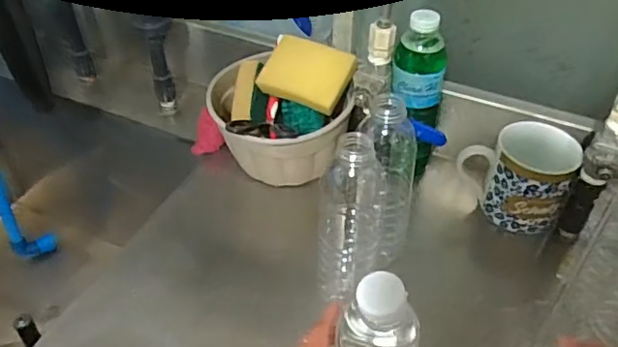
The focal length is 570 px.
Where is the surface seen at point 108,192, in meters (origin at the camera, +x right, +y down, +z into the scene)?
(-0.388, 0.037, 1.104)

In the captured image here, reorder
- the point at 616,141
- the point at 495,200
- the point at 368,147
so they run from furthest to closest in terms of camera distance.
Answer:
the point at 495,200, the point at 616,141, the point at 368,147

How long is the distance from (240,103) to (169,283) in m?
0.225

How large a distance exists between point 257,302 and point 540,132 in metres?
0.377

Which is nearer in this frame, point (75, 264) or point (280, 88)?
point (280, 88)

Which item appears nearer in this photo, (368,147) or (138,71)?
(368,147)

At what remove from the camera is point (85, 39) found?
2.993 ft

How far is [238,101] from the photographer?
0.684 m

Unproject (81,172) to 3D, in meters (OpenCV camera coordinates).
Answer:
(-0.432, -0.003, 1.083)

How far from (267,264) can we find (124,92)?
396mm

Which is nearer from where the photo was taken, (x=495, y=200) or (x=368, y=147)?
(x=368, y=147)

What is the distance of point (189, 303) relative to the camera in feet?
1.973

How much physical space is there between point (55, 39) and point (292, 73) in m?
0.481

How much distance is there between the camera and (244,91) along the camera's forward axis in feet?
2.262

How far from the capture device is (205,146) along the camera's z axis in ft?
2.462

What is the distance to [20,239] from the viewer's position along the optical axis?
105.4 centimetres

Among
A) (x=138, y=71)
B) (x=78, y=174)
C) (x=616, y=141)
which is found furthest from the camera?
(x=78, y=174)

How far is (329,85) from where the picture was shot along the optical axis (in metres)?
0.680

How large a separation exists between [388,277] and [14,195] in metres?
0.953

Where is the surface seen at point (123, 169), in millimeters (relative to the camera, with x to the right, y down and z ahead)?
(-347, -8, 1064)

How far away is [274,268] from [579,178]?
0.362 m

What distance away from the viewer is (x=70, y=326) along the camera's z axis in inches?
21.95

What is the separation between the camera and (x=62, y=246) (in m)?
1.126
